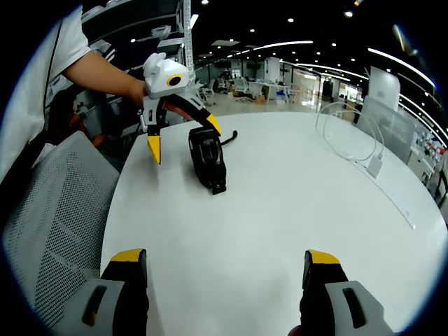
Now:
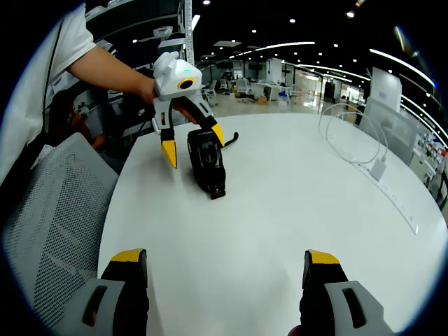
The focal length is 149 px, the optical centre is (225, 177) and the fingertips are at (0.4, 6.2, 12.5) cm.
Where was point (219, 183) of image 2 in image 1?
[219, 179]
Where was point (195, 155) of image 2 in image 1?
[196, 152]
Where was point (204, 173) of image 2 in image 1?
[205, 169]
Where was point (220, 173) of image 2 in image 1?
[221, 169]
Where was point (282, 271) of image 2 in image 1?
[281, 270]
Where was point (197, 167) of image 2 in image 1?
[198, 163]
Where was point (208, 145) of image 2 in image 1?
[209, 142]
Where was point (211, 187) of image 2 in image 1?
[212, 182]
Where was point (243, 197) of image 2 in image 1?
[243, 194]
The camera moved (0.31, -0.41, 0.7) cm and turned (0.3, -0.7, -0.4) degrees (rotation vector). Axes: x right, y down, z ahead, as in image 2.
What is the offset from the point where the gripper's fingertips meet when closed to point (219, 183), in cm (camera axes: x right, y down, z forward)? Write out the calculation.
In image 1: (219, 179)
Lens distortion: small
Without the rotation = (219, 179) rotated by (-0.3, 0.7, 0.4) degrees = (221, 180)
Parallax in y = 180 - 183 = -3 px, too small to triangulate
Estimated depth ≈ 22.7 cm
Right of the camera = (x - centre x) * depth / focal length = (219 - 225) * 22.7 / 149 = -0.9 cm
Down from the camera = (y - centre y) * depth / focal length = (183 - 177) * 22.7 / 149 = 0.9 cm
From the fingertips = (right, down, depth) - fingertips = (-0.9, 0.9, 22.7) - (0.4, 6.2, 12.5) = (-1.3, -5.3, 10.2) cm
Between the fingers? no
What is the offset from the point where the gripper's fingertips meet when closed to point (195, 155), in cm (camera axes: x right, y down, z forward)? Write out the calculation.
In image 1: (196, 152)
Lens distortion: small
Without the rotation = (196, 152) rotated by (-0.3, 0.7, 0.4) degrees = (198, 153)
Parallax in x = 198 - 195 = 3 px, too small to triangulate
Estimated depth ≈ 21.7 cm
Right of the camera ≈ -4.5 cm
Down from the camera ≈ -3.3 cm
From the fingertips = (right, down, depth) - fingertips = (-4.5, -3.3, 21.7) - (0.4, 6.2, 12.5) = (-4.9, -9.5, 9.2) cm
Between the fingers? no
